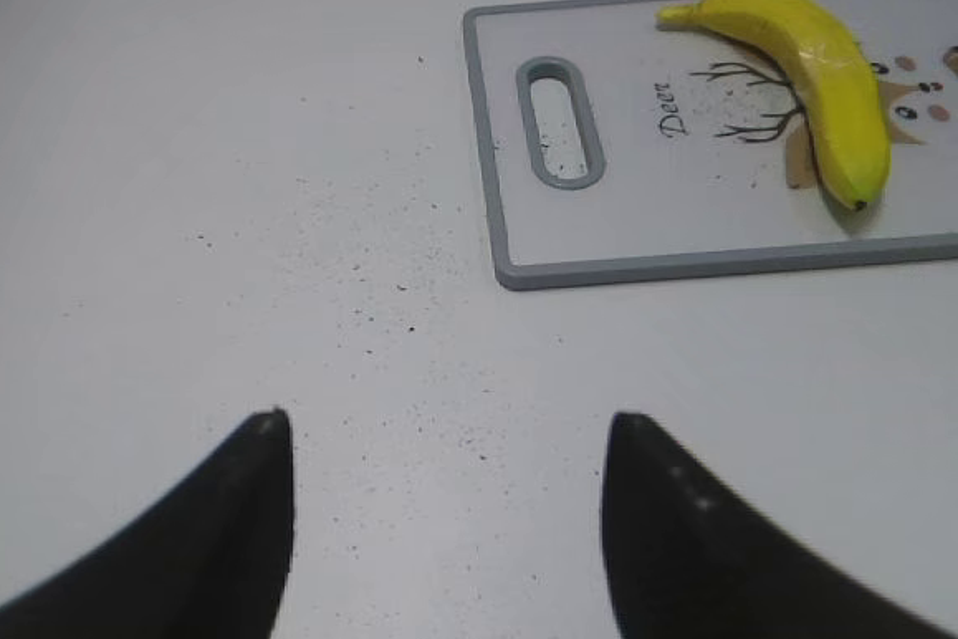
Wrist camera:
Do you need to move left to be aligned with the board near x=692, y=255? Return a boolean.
false
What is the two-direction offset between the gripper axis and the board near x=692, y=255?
It's 13 centimeters to the right and 7 centimeters down in the gripper's frame.
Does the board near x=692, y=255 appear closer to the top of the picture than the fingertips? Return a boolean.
True.
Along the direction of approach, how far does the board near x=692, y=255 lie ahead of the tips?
About 28 centimeters, forward only.
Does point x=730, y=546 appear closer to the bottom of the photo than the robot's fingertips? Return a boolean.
True.
